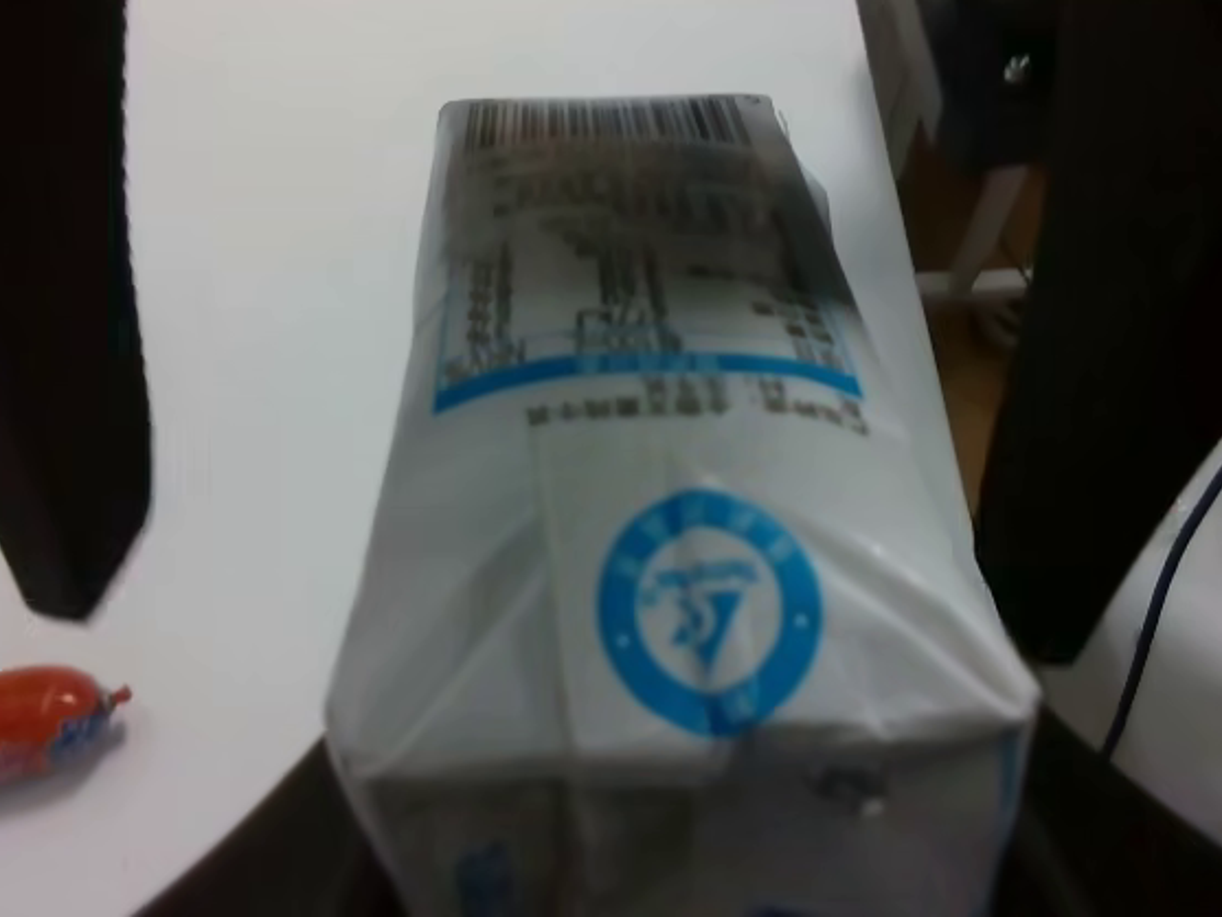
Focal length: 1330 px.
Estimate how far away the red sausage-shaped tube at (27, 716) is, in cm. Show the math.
Physical size ≈ 2.8 cm
Endpoints: (20, 670), (37, 778)
Size in the image = sqrt((37 - 20)^2 + (778 - 670)^2) = 109 px
Distance = focal length * physical size / size in the image = 1330 * 2.8 / 109 = 34.2 cm
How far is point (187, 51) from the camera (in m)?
0.495
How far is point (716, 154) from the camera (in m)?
0.122
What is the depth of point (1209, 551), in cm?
54.2
